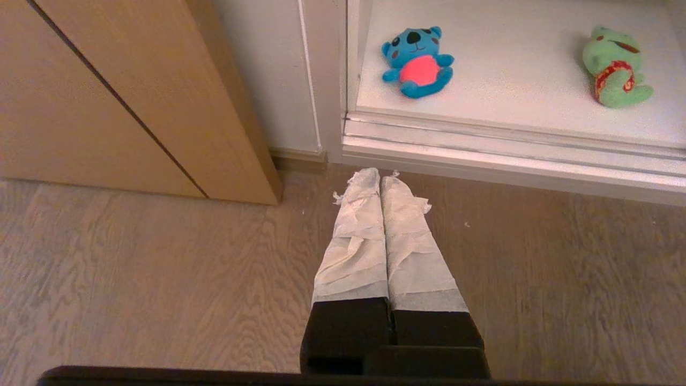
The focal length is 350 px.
The wooden floor @ 161,279 is how far from the camera? 71.0 centimeters
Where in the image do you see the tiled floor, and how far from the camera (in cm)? There isn't a tiled floor in this view.
